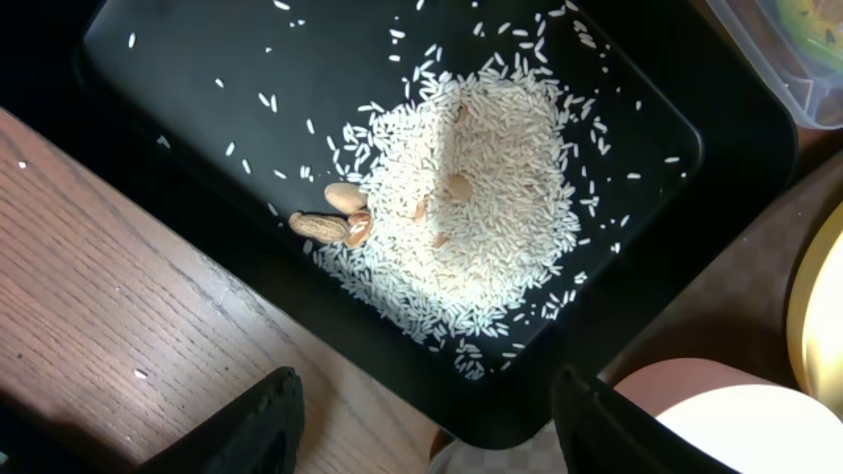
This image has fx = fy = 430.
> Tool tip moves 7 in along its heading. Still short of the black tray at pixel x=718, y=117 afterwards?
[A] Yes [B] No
[B]
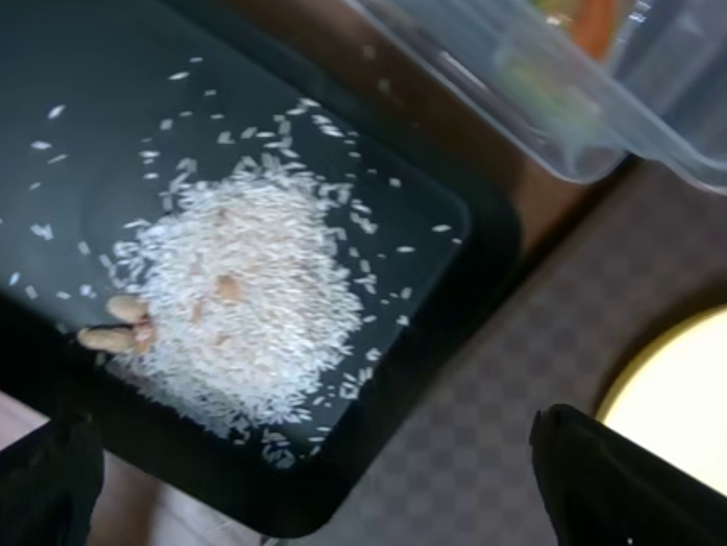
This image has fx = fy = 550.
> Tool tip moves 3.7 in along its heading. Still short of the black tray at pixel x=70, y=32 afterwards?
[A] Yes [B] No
[A]
